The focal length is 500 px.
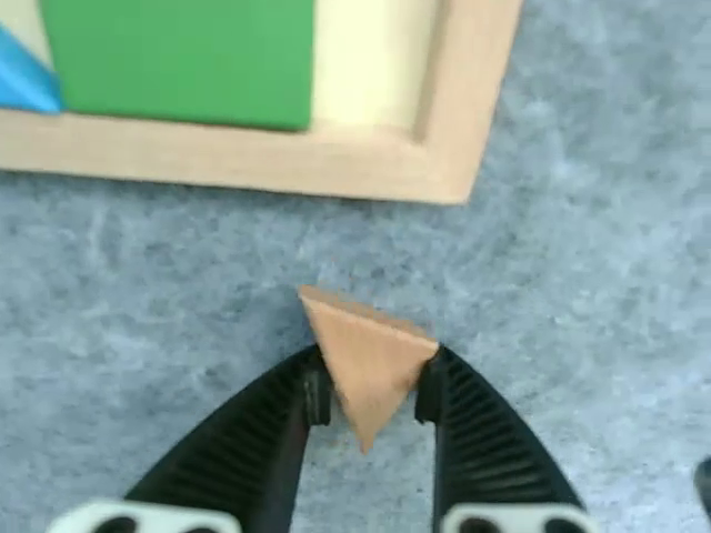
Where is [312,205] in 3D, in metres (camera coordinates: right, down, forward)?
(-0.010, -0.011, 0.093)

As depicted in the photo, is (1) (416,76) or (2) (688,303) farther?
(2) (688,303)

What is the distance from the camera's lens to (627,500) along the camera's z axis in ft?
0.526

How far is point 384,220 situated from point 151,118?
0.043m

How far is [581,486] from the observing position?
6.09 inches

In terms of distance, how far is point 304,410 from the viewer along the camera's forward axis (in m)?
0.105

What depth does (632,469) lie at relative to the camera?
15.0cm

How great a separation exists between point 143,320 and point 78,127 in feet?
0.151

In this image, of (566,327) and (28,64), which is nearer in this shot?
(28,64)

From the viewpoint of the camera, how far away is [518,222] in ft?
0.319

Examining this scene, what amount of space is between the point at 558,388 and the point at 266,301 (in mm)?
76

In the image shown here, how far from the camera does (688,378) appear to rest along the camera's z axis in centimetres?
12.6

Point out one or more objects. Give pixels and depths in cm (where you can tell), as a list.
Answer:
- green square [179,57]: 6.9 cm
- tan triangle [367,353]
- tray [334,167]: 8.0 cm

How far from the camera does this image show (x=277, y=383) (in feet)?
0.339

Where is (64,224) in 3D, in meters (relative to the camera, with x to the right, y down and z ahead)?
(-0.056, -0.008, 0.093)

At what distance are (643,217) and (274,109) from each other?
2.85 inches

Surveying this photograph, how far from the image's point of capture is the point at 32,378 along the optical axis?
0.378ft

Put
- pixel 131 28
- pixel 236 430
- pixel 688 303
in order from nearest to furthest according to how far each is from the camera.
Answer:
1. pixel 131 28
2. pixel 236 430
3. pixel 688 303
